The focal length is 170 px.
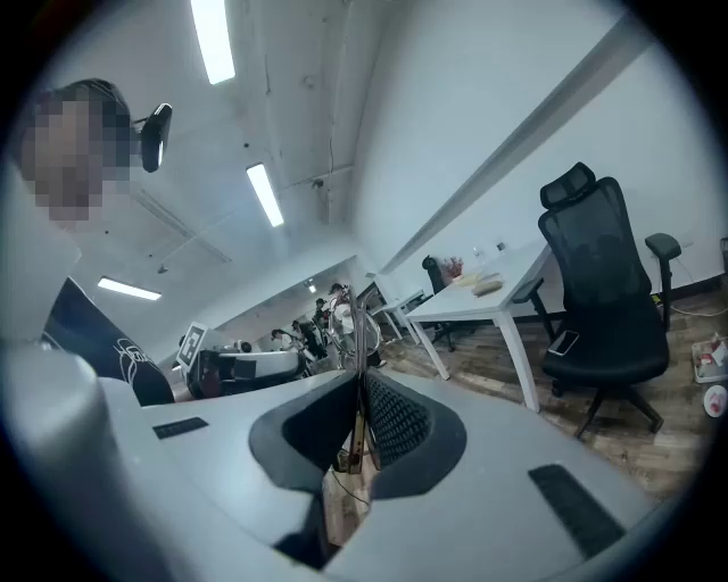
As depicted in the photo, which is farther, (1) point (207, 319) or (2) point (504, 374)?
(1) point (207, 319)

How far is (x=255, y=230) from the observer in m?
2.858

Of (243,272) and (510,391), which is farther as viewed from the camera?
(243,272)

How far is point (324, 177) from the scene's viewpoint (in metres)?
2.387

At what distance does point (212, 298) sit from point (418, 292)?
422.5cm

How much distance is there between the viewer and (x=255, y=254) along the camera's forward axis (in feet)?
10.979

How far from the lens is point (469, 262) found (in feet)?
5.703

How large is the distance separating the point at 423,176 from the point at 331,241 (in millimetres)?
2588

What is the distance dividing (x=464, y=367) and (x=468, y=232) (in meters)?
1.345

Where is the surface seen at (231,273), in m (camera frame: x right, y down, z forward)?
(-2.920, -0.312, 3.187)

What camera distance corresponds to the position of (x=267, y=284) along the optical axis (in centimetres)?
333.6

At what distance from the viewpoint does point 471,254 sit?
5.447 ft

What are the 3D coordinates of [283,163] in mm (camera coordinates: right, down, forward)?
(-1107, -1688, 1899)

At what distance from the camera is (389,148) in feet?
5.448

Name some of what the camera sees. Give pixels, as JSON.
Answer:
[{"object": "wire rims", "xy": [347, 323]}]

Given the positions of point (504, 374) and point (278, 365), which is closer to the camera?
point (278, 365)

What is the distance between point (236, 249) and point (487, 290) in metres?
4.043

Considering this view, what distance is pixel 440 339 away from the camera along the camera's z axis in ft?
7.504
